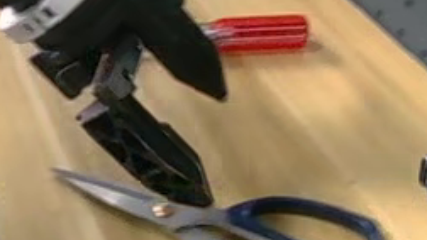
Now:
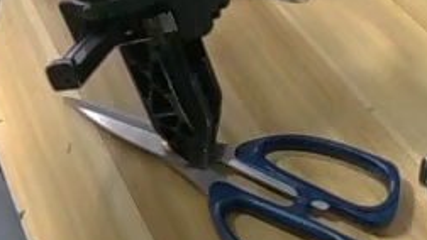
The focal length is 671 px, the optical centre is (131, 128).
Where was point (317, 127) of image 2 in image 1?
[300, 198]
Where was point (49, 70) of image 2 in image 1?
moved
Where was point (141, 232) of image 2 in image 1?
out of view
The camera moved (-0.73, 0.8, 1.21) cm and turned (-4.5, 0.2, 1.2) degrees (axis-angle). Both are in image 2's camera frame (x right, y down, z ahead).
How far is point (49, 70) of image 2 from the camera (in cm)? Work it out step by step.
Match in image 1: it moved, so can't triangulate
Depth by eye ≈ 27.9 cm
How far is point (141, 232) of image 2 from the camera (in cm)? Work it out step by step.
Match in image 1: out of view, so can't triangulate
Depth by eye ≈ 30.8 cm
